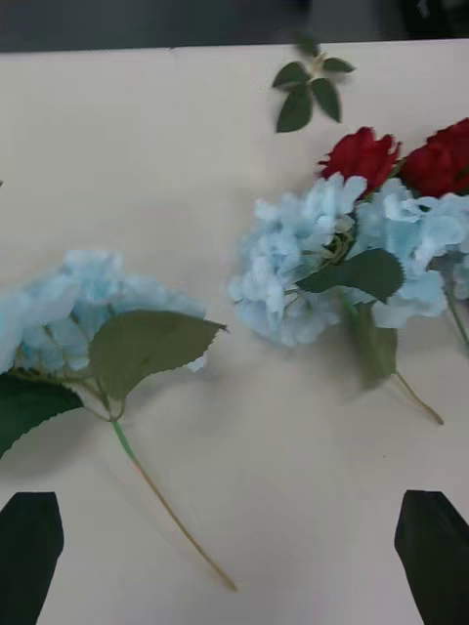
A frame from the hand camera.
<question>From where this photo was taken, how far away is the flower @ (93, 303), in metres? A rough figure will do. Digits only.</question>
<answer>0.26</answer>
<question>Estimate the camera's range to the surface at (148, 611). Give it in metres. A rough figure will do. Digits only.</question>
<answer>0.29</answer>
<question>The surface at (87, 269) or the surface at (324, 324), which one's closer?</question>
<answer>surface at (87, 269)</answer>
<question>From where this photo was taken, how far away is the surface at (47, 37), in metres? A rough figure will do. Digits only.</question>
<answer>1.17</answer>
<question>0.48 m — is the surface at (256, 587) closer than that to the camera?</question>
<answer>Yes.</answer>
